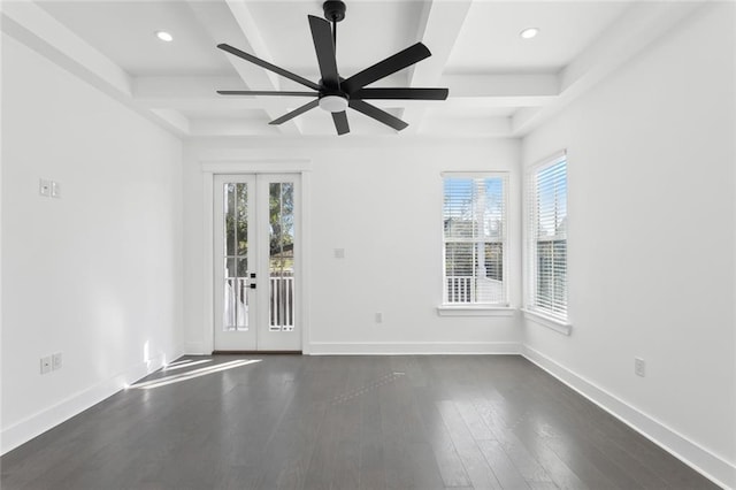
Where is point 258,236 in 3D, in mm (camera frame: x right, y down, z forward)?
(-1330, -104, 4781)

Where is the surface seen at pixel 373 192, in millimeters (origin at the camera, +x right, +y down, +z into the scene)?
(62, -624, 4707)

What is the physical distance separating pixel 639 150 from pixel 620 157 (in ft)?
0.67

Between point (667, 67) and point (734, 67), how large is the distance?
480 millimetres

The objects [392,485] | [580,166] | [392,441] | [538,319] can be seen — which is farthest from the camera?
[538,319]

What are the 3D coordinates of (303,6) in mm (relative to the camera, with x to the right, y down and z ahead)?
(-402, -1477, 2443)

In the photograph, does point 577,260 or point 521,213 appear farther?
point 521,213

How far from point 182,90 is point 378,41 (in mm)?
1804

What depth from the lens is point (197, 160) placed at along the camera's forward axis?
4730mm

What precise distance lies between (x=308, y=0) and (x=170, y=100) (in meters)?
1.79

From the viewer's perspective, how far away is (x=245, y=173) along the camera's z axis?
476cm

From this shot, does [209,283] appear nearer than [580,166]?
No

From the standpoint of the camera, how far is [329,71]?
212 centimetres

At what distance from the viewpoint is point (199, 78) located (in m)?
3.44

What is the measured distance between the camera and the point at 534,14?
8.39 feet

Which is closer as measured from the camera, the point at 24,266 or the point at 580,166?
the point at 24,266

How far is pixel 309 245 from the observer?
469cm

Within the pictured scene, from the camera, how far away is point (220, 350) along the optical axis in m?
4.79

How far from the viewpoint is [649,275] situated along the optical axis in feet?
8.72

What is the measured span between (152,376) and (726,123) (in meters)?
4.85

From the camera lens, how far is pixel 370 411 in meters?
3.04

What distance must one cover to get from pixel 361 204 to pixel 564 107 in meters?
2.31

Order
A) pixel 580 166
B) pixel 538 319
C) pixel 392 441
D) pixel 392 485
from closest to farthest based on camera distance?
pixel 392 485, pixel 392 441, pixel 580 166, pixel 538 319
